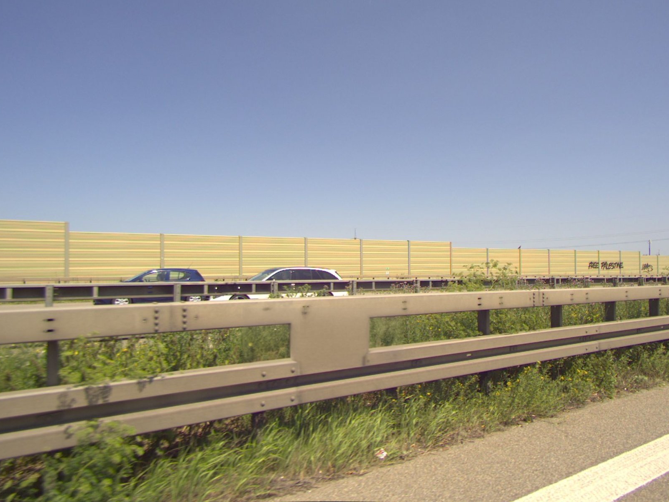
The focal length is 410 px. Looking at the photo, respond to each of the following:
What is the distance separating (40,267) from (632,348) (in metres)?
26.2

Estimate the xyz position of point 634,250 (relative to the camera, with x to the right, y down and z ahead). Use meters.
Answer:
(40.56, -0.02, 55.82)

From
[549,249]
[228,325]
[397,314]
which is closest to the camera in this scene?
[228,325]

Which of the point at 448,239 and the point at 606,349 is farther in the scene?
the point at 448,239

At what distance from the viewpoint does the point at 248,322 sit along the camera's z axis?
9.72 feet

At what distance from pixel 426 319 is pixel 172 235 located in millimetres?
23945

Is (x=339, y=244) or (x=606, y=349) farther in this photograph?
(x=339, y=244)

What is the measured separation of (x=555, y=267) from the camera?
46780 mm

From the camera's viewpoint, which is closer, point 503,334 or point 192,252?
point 503,334

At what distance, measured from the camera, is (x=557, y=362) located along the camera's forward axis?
192 inches

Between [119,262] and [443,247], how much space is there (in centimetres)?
2660

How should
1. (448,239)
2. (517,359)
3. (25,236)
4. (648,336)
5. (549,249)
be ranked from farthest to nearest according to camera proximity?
(549,249)
(448,239)
(25,236)
(648,336)
(517,359)

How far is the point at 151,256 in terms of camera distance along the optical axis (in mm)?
25343

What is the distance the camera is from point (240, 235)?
2806cm

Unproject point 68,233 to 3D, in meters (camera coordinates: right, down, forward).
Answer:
(-14.93, -0.92, 23.08)

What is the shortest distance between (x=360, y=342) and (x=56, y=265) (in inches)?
937

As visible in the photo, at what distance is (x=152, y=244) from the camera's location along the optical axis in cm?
2534

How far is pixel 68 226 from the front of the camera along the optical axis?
23107mm

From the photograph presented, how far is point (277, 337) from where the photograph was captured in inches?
173

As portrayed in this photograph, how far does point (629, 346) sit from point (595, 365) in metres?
1.65

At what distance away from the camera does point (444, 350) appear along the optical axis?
12.1 ft

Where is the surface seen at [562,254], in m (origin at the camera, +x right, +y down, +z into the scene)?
(26.33, 0.44, 47.55)

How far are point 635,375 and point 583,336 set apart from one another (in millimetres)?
696
